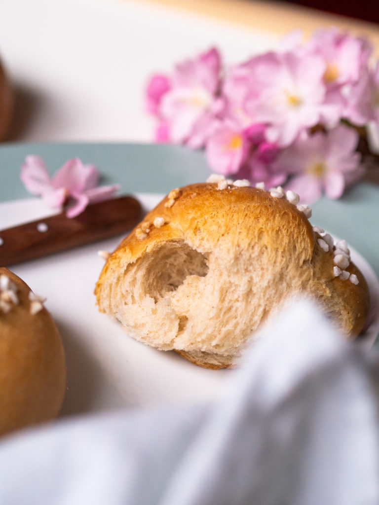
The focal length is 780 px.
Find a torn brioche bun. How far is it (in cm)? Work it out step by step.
Location: (222, 272)
Opposite edges: (97, 282), (354, 266)
Apparent size = √((354 - 97)² + (282 - 266)²) = 257 px
Actual size ≈ 8.2 cm
Depth = focal length × actual size / apparent size = 780 × 8.2 / 257 = 24.9 cm
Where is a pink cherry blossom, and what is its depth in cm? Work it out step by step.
Location: (64, 184)
Opposite edges: (21, 173), (112, 196)
Apparent size = √((112 - 21)² + (196 - 173)²) = 94 px
Actual size ≈ 3.6 cm
Depth = focal length × actual size / apparent size = 780 × 3.6 / 94 = 29.9 cm
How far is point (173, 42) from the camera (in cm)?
44.4
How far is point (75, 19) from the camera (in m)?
0.442
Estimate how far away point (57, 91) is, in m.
0.402
